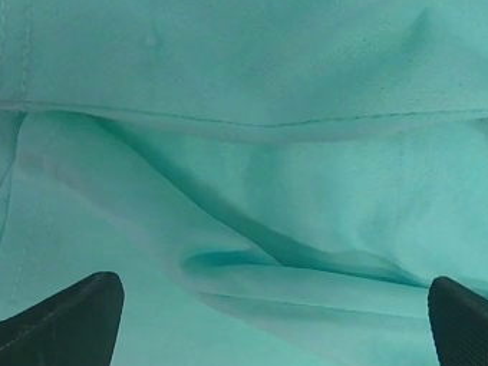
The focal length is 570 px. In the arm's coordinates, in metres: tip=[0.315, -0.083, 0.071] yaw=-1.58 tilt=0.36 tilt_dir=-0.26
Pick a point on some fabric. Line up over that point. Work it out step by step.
Fabric: at (310, 92)
Where the gripper would land: (258, 191)
Error right in the picture ≈ 0.017 m
Error up in the picture ≈ 0.037 m
Picture right, in the arm's axes = (cos(yaw), sin(yaw)) = (cos(-1.58), sin(-1.58)) = (-0.009, -1.000)
Picture up, in the arm's axes = (-sin(yaw), cos(yaw)) = (1.000, -0.009)
Move = error right × picture right + error up × picture up = 0.017 × (-0.009, -1.000) + 0.037 × (1.000, -0.009) = (0.037, -0.017) m
New position = tip + move = (0.315, -0.083) + (0.037, -0.017) = (0.352, -0.100) m
Length of the move = √(0.037² + (-0.017)²) = 0.041 m
Lined up before moving (within 0.02 m)? 0.041 ≥ 0.02, so no
